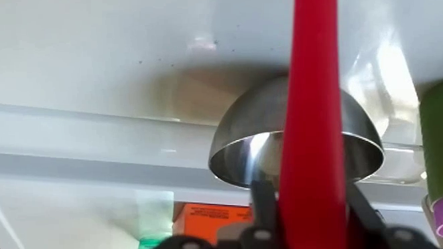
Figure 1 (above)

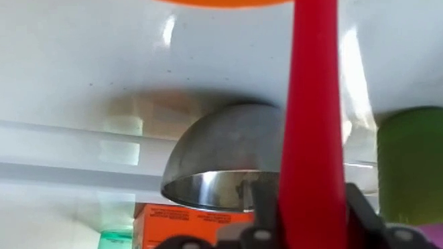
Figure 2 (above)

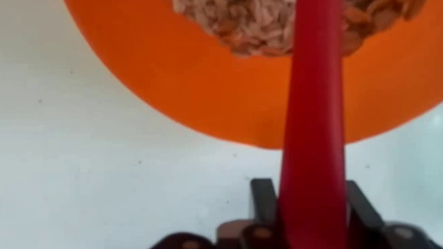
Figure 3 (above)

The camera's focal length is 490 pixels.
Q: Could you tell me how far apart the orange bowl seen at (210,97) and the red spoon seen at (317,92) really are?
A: Around 0.069 meters.
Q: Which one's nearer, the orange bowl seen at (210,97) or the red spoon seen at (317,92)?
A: The red spoon.
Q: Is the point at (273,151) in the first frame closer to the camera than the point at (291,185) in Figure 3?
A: Nope.
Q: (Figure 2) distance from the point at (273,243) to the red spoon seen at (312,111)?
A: Around 0.043 meters.
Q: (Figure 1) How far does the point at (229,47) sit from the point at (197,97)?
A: Around 0.069 meters.
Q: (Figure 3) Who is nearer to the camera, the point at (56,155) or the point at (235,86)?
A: The point at (235,86).
